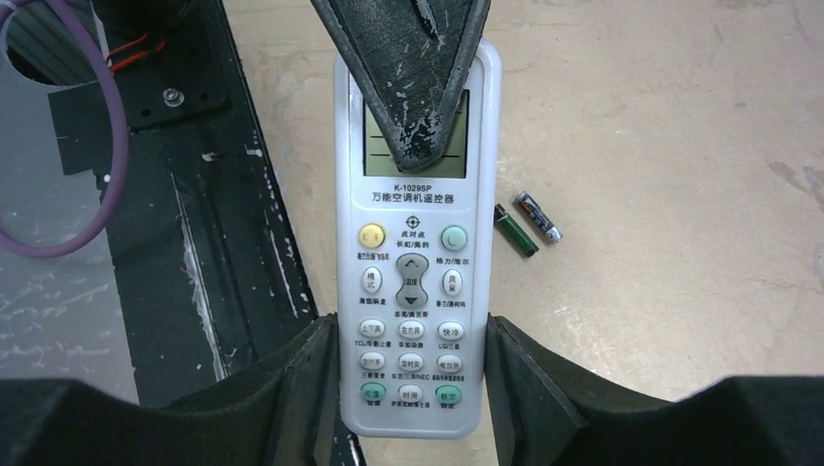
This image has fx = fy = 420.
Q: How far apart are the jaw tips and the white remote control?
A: 38 mm.
